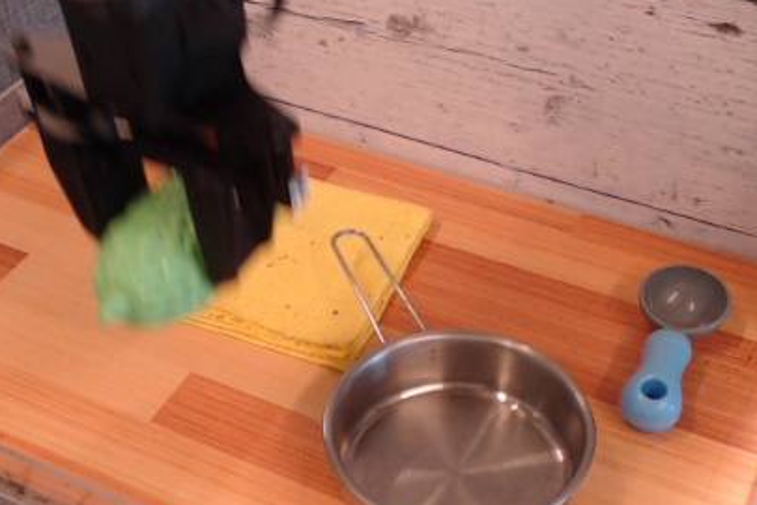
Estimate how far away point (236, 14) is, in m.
0.333
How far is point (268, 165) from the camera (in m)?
0.331
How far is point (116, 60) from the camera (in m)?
0.309
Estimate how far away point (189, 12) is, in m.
0.312
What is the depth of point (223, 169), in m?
0.326
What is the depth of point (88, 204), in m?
0.365
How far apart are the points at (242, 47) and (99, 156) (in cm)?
5.8
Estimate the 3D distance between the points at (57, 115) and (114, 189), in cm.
3.4
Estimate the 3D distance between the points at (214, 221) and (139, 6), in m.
0.067
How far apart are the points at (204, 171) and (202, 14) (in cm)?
4.3
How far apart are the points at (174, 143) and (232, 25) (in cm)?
3.9
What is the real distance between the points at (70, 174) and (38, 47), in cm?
3.9
